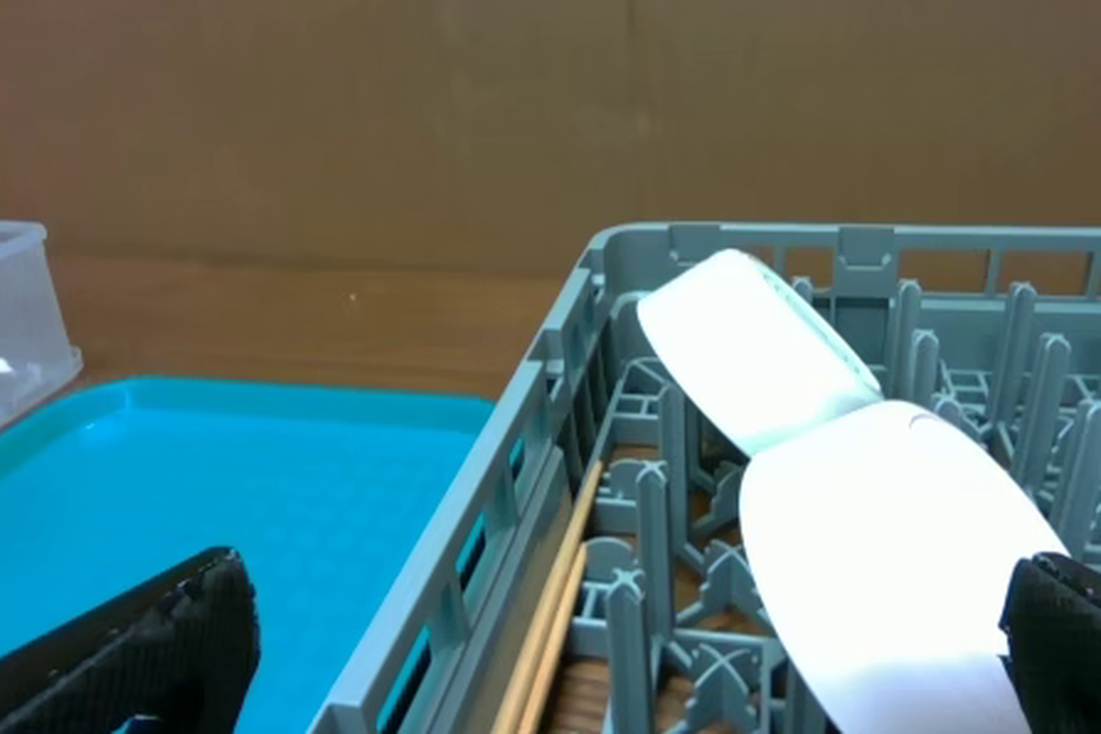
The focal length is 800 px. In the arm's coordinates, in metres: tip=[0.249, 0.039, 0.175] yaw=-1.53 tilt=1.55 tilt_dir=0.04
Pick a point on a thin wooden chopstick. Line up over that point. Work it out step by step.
Thin wooden chopstick: at (516, 698)
Going straight down, the gripper lands: below the image
Gap right in the image: about -0.047 m
Gap up in the image: about 0.114 m
Image right, in the arm's axes = (cos(yaw), sin(yaw)) = (cos(-1.53), sin(-1.53)) = (0.041, -0.999)
Image up, in the arm's axes = (-sin(yaw), cos(yaw)) = (0.999, 0.041)
Move = gap right * image right + gap up * image up = -0.047 * (0.041, -0.999) + 0.114 * (0.999, 0.041) = (0.112, 0.052) m
Goal = tip + move = (0.249, 0.039) + (0.112, 0.052) = (0.361, 0.091) m
Length of the move = sqrt(0.112^2 + 0.052^2) = 0.123 m
Already lined up (within 0.02 m)? 0.123 >= 0.02, so no
